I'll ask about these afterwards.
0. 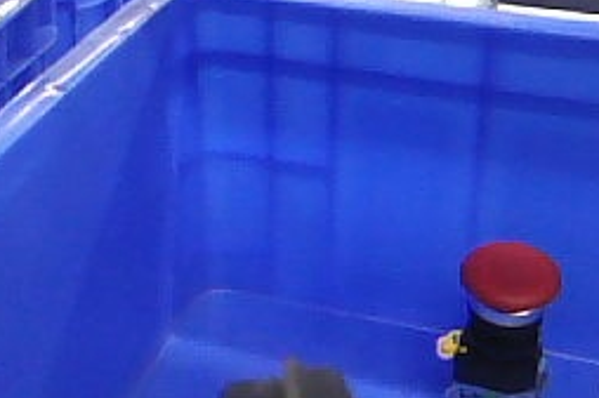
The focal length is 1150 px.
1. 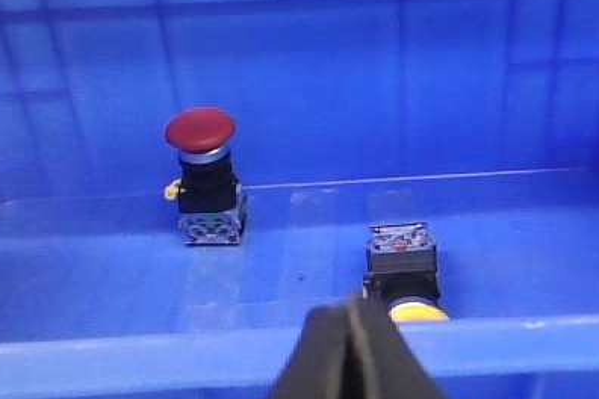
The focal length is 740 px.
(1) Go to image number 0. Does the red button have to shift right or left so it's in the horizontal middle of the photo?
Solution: left
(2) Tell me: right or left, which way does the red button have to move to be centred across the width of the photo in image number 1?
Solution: right
